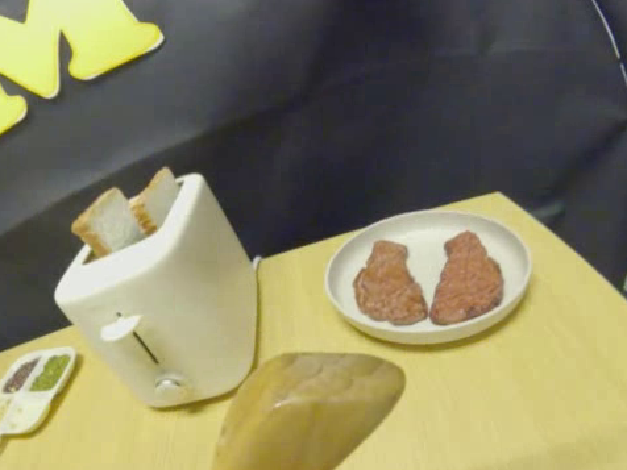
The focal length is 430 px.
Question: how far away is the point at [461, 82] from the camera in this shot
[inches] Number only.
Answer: 23.5

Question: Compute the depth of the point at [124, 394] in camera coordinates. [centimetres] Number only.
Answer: 38.5

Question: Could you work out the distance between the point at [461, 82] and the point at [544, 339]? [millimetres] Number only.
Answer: 475

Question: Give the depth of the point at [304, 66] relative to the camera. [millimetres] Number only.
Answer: 581

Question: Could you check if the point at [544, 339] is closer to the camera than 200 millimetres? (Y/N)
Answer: N

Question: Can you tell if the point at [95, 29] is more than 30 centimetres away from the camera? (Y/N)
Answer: Y

